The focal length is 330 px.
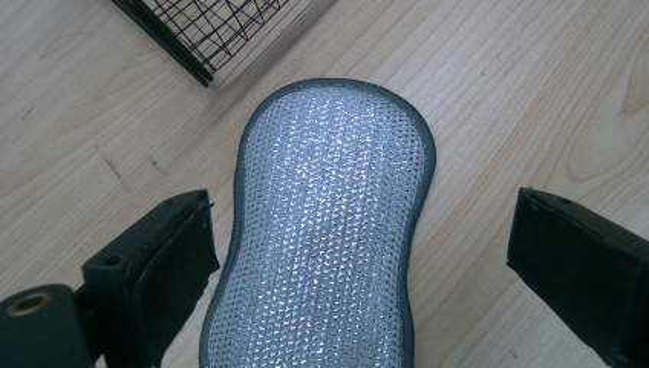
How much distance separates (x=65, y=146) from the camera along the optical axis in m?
0.206

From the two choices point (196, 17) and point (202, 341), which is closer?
point (202, 341)

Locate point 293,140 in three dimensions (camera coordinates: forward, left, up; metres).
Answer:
(0.172, 0.016, 0.023)

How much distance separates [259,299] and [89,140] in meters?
0.149

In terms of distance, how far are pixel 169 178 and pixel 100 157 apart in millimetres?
49

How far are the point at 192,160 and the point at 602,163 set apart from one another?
0.706ft

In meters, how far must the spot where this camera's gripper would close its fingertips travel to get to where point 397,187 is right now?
0.056

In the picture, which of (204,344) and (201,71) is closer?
(204,344)

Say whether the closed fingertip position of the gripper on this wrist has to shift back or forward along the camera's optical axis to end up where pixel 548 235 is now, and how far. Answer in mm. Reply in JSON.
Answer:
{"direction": "back", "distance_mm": 35}

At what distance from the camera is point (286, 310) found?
6.03 inches

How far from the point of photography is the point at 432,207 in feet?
0.552

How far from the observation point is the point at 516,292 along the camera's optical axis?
0.154m

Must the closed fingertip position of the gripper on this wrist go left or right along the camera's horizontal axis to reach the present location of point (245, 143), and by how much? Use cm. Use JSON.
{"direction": "left", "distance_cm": 5.2}

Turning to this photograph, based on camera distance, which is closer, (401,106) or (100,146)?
(401,106)

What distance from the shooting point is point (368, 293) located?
0.502 feet

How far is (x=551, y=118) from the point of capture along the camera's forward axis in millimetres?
170

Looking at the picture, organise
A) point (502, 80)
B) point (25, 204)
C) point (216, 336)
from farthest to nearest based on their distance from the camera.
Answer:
point (25, 204), point (502, 80), point (216, 336)

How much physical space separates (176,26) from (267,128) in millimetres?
92

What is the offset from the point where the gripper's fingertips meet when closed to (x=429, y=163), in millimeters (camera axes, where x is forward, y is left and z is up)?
(53, -43, 18)

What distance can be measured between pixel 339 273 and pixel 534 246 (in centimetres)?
9.0

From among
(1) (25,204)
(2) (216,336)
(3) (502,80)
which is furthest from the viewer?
(1) (25,204)

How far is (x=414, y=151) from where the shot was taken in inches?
6.56

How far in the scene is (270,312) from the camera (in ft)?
0.506

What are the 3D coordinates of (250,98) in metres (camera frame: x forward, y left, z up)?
(0.195, 0.044, 0.050)

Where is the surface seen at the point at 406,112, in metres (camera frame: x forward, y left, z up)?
(0.171, -0.042, 0.037)

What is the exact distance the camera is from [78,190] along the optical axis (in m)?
0.199

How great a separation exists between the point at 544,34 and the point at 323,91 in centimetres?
12.4
